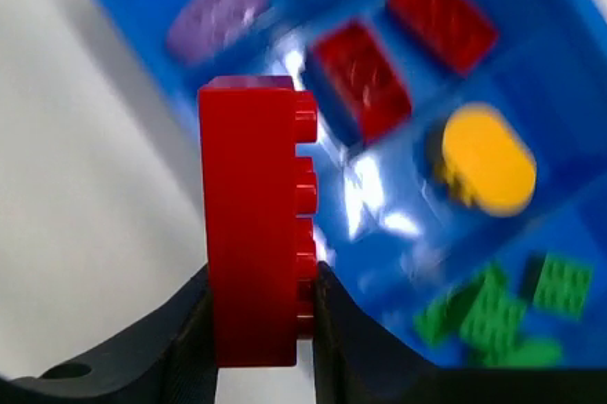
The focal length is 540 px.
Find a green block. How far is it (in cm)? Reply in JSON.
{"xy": [556, 284], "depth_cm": 31.9}
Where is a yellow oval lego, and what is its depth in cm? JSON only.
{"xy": [489, 170], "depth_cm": 30.1}
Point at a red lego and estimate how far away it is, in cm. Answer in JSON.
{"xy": [426, 2], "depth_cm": 30.8}
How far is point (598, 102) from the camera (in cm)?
27.9
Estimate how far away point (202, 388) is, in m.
0.105
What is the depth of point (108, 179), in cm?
32.0
